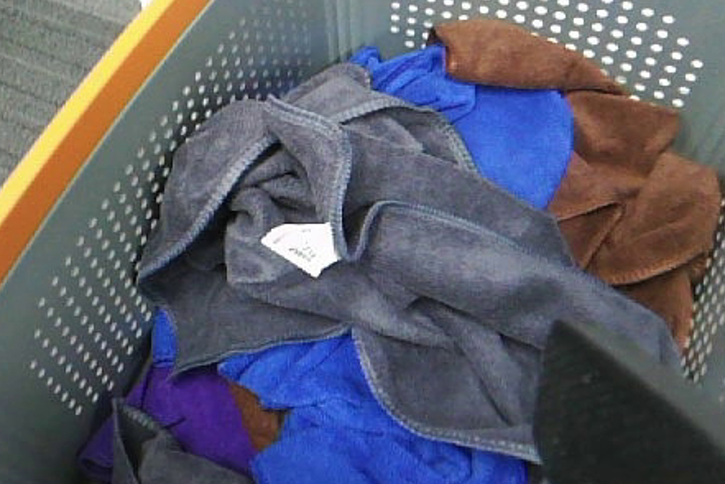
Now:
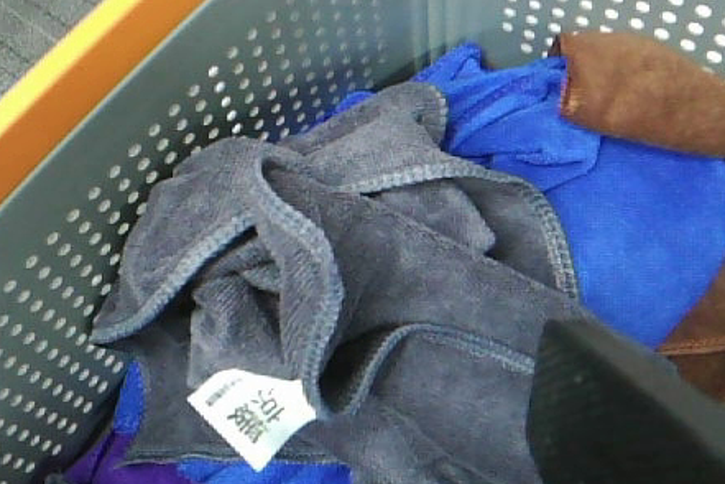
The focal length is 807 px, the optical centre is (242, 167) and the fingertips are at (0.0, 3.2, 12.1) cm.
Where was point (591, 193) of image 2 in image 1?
[476, 123]
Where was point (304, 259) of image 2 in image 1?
[322, 140]
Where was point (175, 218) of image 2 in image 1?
[207, 156]
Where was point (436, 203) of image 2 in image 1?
[381, 129]
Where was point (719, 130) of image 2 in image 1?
[550, 70]
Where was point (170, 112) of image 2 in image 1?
[172, 108]
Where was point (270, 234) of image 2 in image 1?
[294, 133]
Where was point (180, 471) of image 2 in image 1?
[219, 371]
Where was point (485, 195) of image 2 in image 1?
[410, 127]
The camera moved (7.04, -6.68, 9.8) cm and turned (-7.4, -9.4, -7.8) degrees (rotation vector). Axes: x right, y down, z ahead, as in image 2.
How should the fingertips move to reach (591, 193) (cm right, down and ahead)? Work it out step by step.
Same point in image 1: (476, 123)
Lens distortion: small
Corrected for the turn = (476, 123) rotated by (7.4, 9.4, 7.8) degrees = (644, 55)
Disparity in y = 55 - 193 = -138 px
Pixels from centre = 55 - 167 = -112 px
Depth = (focal length * move down - pixels from centre * move ahead) / disparity = (807 * (-6.68) - (-112) * 9.8) / (-138) = (-5390.76 - (-1097.6)) / (-138) = -4293.16 / (-138) = 31.1 cm
Right of the camera = (x - centre x) * depth / focal length = (591 - 242) * 31.1 / 807 = 13.4 cm
Down from the camera = (y - centre y) * depth / focal length = (193 - 167) * 31.1 / 807 = 1.0 cm
Offset = (right, down, depth) - fingertips = (13.4, 1.0, 31.1) - (0.0, 3.2, 12.1) = (13.4, -2.2, 19.0) cm
Between the fingers? no
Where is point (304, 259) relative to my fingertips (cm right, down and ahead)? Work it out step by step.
Same point in image 1: (322, 140)
Lens distortion: small
Corrected for the turn = (322, 140) rotated by (7.4, 9.4, 7.8) degrees = (471, 53)
Disparity in y = 53 - 259 = -206 px
Pixels from centre = 53 - 167 = -114 px
Depth = (focal length * move down - pixels from centre * move ahead) / disparity = (807 * (-6.68) - (-114) * 9.8) / (-206) = (-5390.76 - (-1117.2)) / (-206) = -4273.56 / (-206) = 20.7 cm
Right of the camera = (x - centre x) * depth / focal length = (304 - 242) * 20.7 / 807 = 1.6 cm
Down from the camera = (y - centre y) * depth / focal length = (259 - 167) * 20.7 / 807 = 2.4 cm
Offset = (right, down, depth) - fingertips = (1.6, 2.4, 20.7) - (0.0, 3.2, 12.1) = (1.6, -0.8, 8.6) cm
Between the fingers? no
